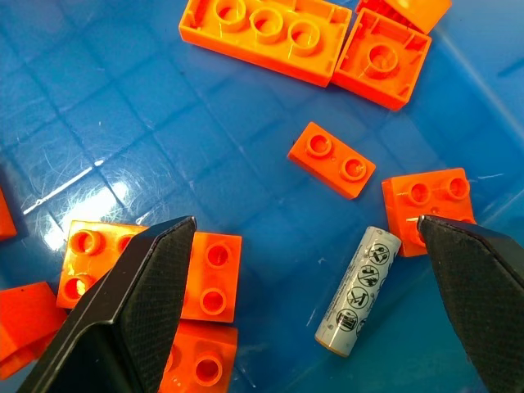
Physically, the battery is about 1.8 inches in length.
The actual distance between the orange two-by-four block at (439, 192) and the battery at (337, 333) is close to 2.6 inches.
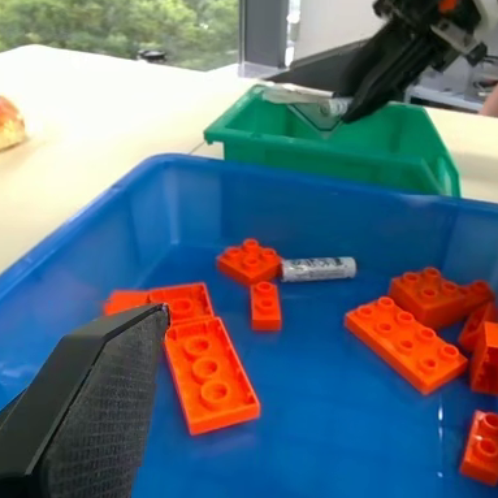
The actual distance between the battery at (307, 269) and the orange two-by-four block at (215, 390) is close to 4.0 inches.
